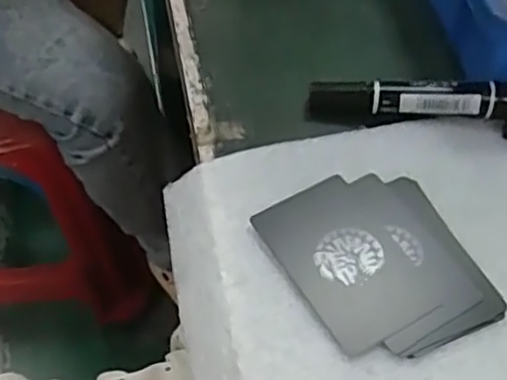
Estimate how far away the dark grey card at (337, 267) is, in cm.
31.2
